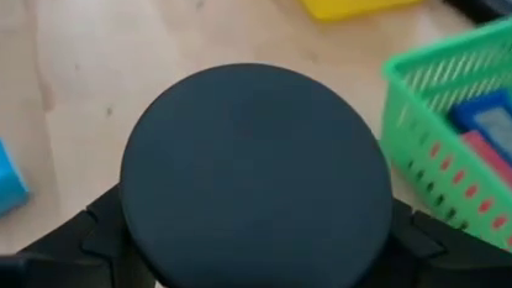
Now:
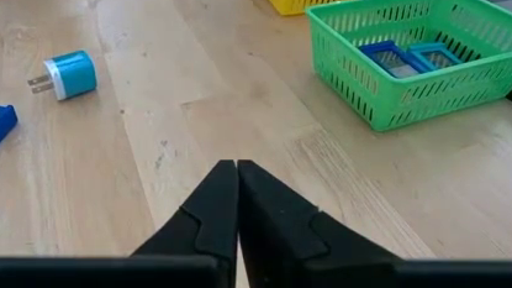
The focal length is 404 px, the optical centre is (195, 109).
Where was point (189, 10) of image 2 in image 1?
[175, 12]
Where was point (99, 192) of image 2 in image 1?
out of view
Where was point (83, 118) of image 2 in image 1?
hidden
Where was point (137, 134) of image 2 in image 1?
out of view
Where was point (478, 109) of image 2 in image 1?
out of view
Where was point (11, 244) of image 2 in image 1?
out of view
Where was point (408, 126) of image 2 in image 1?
out of view
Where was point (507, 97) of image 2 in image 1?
out of view
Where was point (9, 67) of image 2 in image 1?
out of view
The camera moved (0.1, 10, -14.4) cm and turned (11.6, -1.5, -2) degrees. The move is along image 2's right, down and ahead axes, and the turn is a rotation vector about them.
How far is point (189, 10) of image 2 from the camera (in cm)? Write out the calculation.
Same point in image 1: (175, 12)
Lens distortion: small
Corrected for the turn = (175, 12) rotated by (-11.6, 1.5, 2) degrees = (188, 95)
Shift in y = 95 - 10 = 85 px
Pixels from centre = 95 - 109 = -14 px
Depth = (focal length × move down - pixels from centre × move ahead) / shift = (404 × 10 - (-14) × (-14.4)) / 85 = (4040 - 201.6) / 85 = 3838.4 / 85 = 45.2 cm
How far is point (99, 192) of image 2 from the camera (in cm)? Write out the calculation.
Same point in image 1: out of view, so can't triangulate
Depth by eye ≈ 25.6 cm
